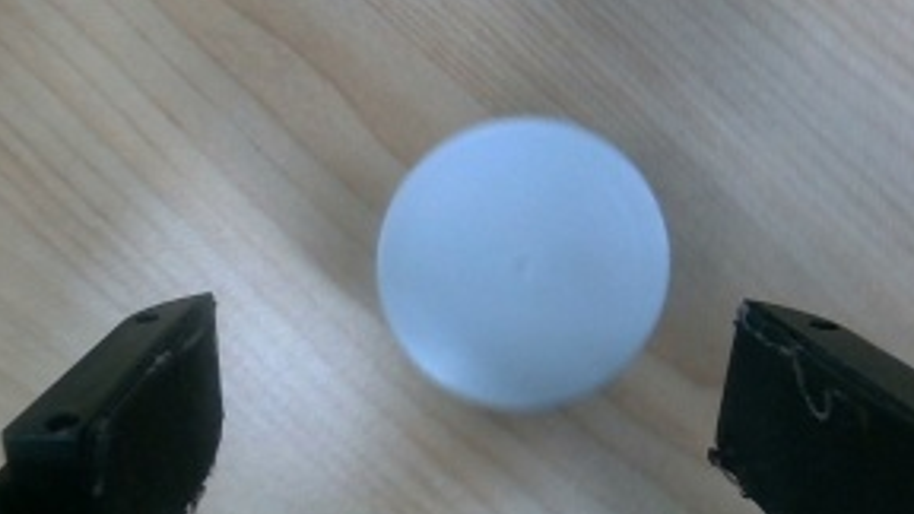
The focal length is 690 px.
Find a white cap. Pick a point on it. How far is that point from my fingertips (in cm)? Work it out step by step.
Where the fingertips would meet: at (456, 347), depth ≈ 11.2 cm
White cap: at (522, 258), depth ≈ 9.5 cm
Forward = object depth − fingertip depth = 9.5 − 11.2 = -1.7 cm
Right of the fingertips ≈ 0.8 cm
Down from the fingertips ≈ -1.3 cm
Straight-line distance = √(forward² + right² + down²) = √((-1.7)² + 0.8² + (-1.3)²) = 2.3 cm
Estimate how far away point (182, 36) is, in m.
0.145
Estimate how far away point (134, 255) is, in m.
0.154
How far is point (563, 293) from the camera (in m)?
0.096
